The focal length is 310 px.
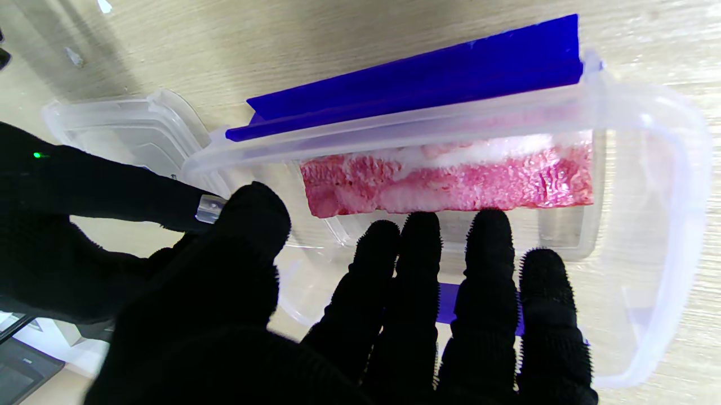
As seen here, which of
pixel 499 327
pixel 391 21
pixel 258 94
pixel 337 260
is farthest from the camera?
pixel 337 260

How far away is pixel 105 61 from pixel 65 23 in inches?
1.27

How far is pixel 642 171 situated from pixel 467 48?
0.316ft

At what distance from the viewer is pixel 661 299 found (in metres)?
0.099

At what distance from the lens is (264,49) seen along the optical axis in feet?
0.535

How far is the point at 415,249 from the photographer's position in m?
0.113

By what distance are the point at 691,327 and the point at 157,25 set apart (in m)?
0.363

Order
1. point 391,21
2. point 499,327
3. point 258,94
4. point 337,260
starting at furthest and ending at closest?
point 337,260 > point 258,94 > point 391,21 > point 499,327

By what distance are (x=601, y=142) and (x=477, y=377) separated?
11.8 cm

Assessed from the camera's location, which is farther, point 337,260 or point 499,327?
point 337,260

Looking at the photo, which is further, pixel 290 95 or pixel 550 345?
pixel 290 95

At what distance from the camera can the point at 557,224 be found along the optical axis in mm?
169

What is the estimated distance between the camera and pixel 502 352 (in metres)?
0.086

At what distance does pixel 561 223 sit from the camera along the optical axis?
168 millimetres

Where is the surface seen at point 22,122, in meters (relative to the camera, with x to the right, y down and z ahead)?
(-0.364, -0.085, 0.316)

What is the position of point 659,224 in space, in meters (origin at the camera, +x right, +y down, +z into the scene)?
(0.143, 0.010, 0.149)

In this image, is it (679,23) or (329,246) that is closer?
(679,23)

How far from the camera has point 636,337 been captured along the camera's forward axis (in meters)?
0.116

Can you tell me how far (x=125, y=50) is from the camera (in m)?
0.200

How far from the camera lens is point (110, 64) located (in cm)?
21.3

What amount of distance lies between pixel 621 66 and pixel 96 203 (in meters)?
0.218

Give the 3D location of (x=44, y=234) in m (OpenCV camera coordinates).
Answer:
(-0.129, 0.012, 0.120)
